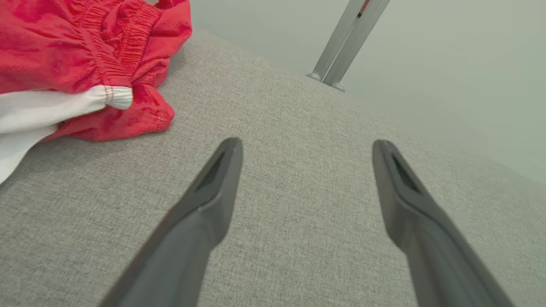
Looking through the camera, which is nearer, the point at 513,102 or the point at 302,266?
the point at 302,266

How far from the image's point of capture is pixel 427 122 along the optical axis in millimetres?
832

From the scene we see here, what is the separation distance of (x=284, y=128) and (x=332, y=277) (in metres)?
0.15

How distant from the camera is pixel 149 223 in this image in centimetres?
20.3

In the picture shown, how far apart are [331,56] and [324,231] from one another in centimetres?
59.2

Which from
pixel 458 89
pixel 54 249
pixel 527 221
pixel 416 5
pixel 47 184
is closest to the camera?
pixel 54 249

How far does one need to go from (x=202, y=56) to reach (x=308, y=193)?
207mm

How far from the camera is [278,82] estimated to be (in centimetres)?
39.2

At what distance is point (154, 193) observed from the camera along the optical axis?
21.7cm

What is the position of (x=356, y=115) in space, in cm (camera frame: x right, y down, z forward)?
(10.7, -5.0, 40.4)

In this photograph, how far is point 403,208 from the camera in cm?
7.9

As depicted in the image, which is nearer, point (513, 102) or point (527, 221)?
point (527, 221)

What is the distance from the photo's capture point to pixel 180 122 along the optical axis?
0.27 m

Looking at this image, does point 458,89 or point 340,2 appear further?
point 458,89

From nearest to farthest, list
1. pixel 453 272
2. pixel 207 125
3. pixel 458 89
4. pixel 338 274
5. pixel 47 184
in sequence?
pixel 453 272, pixel 47 184, pixel 338 274, pixel 207 125, pixel 458 89

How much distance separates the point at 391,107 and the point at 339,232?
64.6 cm

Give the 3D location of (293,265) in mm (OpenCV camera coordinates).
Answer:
(14, 74, 218)

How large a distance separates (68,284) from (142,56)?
177 mm

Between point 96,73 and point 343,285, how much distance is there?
0.21 metres

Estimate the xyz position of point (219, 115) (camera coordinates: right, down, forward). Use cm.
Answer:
(-4.7, -3.5, 29.4)

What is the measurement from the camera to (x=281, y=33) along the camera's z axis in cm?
72.6

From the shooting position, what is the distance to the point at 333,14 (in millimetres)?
689

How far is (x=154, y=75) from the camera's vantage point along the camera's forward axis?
272 millimetres
